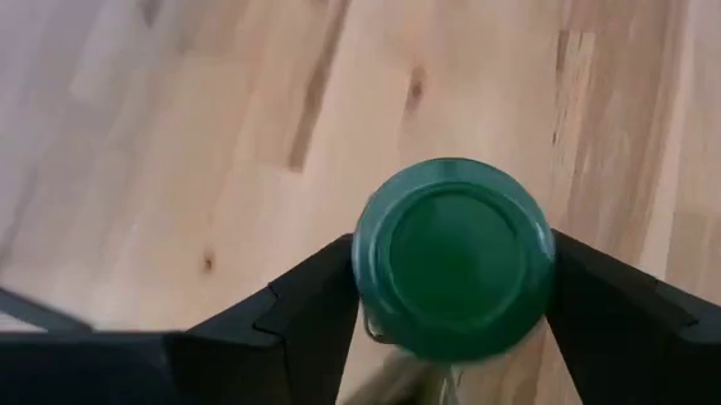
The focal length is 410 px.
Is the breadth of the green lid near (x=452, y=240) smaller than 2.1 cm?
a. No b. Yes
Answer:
a
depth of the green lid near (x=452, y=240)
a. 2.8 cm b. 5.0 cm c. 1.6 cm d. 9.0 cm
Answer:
d
